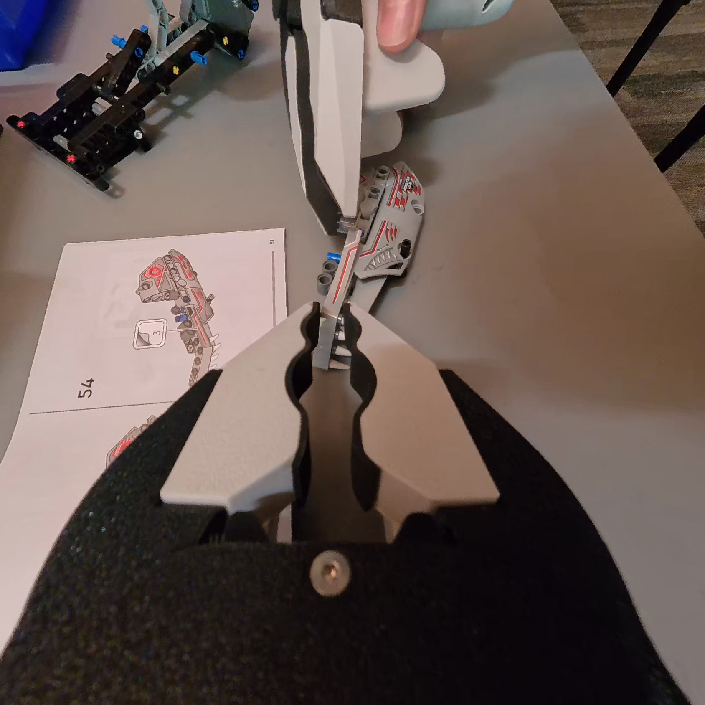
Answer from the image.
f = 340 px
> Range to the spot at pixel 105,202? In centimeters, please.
19.5 centimeters.
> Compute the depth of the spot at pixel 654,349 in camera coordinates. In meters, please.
0.178 meters.
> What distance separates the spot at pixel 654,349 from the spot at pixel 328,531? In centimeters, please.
18.1 centimeters.
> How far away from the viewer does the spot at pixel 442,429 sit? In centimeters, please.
8.1 centimeters.
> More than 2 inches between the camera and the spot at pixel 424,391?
Yes.
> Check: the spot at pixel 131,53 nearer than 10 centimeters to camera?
No.
